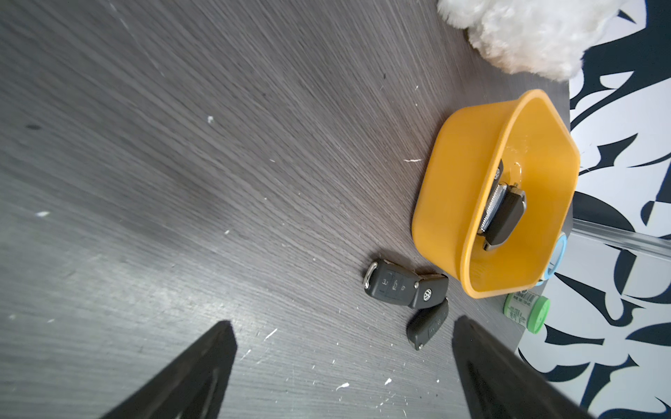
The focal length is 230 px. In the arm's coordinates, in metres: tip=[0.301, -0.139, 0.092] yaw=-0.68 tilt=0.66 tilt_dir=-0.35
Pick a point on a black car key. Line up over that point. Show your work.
Black car key: pixel (427, 322)
Where the gripper would land: (271, 256)
Offset right in the picture ≈ 0.161 m
Offset up in the picture ≈ -0.116 m
Picture right, in the arm's axes = (cos(yaw), sin(yaw)) = (cos(-0.68), sin(-0.68)) = (0.778, -0.629)
Picture up, in the arm's axes = (-sin(yaw), cos(yaw)) = (0.629, 0.778)
Move = offset right × picture right + offset up × picture up = 0.161 × (0.778, -0.629) + (-0.116) × (0.629, 0.778) = (0.052, -0.192) m
New position = tip + move = (0.301, -0.139) + (0.052, -0.192) = (0.353, -0.331) m
Distance to move = √(0.052² + (-0.192)²) = 0.199 m
Lined up to begin with (within 0.02 m)? 0.199 ≥ 0.02, so no
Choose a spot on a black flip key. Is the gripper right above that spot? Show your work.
Black flip key: pixel (432, 290)
Where the gripper would land: (271, 256)
Offset right in the picture ≈ 0.162 m
Offset up in the picture ≈ -0.078 m
Picture right, in the arm's axes = (cos(yaw), sin(yaw)) = (cos(-0.68), sin(-0.68)) = (0.778, -0.629)
Picture up, in the arm's axes = (-sin(yaw), cos(yaw)) = (0.629, 0.778)
Move = offset right × picture right + offset up × picture up = 0.162 × (0.778, -0.629) + (-0.078) × (0.629, 0.778) = (0.077, -0.163) m
New position = tip + move = (0.301, -0.139) + (0.077, -0.163) = (0.378, -0.302) m
Distance to move = √(0.077² + (-0.163)²) = 0.180 m
Lined up (within 0.02 m)? 0.180 ≥ 0.02, so no
